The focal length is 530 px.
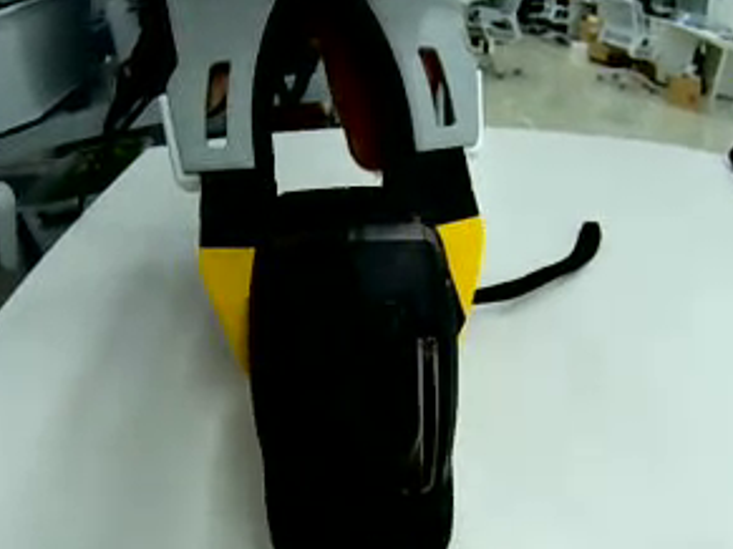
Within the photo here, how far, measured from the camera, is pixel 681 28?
3.578 meters

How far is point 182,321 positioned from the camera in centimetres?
23.4

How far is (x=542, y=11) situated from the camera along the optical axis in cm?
470.2

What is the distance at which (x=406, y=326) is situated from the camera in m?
0.109

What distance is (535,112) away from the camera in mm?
2858

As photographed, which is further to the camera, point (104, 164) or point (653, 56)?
point (653, 56)

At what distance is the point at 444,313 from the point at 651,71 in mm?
4785

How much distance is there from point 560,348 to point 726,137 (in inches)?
140.57

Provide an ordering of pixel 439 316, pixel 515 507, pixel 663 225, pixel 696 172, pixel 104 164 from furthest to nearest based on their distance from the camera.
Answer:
pixel 104 164 > pixel 696 172 > pixel 663 225 > pixel 515 507 > pixel 439 316

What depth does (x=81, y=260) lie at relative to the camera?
0.288 m

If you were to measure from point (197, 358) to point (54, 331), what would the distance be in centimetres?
8.7

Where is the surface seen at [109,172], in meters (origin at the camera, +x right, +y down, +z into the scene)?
(-0.636, -0.266, 1.205)

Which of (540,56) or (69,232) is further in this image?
(540,56)

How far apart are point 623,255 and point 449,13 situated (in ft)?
0.596

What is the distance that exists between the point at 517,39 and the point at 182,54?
5.301m

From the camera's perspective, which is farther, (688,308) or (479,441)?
(688,308)

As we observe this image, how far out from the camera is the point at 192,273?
0.268 meters

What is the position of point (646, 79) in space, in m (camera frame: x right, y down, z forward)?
(2.328, -1.705, 3.852)

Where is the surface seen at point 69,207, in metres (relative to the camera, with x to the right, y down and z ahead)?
(-0.786, -0.194, 1.255)

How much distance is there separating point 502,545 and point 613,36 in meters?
5.145

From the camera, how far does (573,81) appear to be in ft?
11.930

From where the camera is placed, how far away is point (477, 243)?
16.5 cm

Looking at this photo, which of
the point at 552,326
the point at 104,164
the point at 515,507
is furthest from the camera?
the point at 104,164
